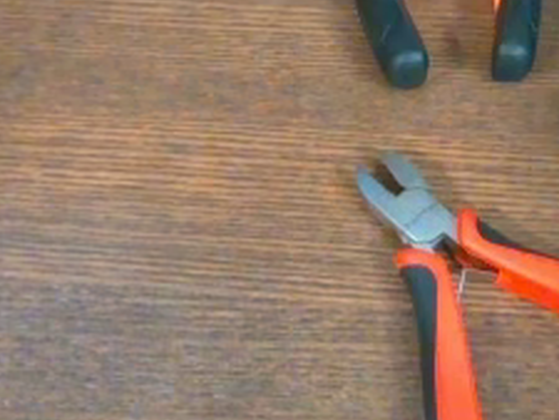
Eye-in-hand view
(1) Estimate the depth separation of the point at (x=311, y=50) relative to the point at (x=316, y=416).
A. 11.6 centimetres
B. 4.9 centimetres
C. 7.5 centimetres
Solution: B
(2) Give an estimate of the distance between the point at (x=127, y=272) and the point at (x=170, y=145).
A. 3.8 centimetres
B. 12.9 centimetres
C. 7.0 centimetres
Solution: A
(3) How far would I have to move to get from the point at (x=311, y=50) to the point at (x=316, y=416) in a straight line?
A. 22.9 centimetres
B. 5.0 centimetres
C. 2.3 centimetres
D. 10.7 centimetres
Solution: D
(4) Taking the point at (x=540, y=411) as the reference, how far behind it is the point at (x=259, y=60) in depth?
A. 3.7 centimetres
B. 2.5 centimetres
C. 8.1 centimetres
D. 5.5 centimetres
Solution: D
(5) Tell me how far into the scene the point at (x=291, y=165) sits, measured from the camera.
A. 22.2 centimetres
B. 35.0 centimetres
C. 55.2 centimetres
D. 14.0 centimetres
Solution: A
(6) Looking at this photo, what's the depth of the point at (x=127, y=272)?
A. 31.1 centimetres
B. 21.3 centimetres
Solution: B
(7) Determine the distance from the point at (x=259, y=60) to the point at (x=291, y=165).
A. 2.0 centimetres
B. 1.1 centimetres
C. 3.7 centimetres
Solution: C
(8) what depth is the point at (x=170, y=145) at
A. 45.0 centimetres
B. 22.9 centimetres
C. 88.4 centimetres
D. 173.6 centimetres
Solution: B
